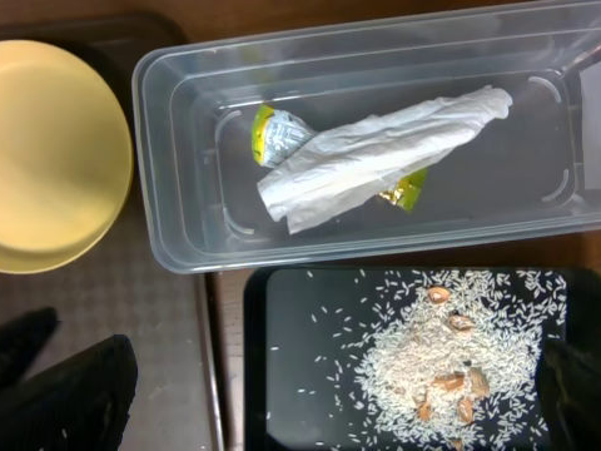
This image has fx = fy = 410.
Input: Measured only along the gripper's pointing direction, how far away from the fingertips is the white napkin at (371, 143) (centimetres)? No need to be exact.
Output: 22 centimetres
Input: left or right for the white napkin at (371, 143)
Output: Right
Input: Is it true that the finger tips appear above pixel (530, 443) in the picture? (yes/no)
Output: Yes
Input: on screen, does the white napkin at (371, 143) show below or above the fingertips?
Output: Above
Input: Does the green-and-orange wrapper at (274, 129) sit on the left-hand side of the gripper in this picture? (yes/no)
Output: Yes
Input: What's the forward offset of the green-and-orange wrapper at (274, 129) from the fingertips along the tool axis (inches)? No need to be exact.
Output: 9 inches
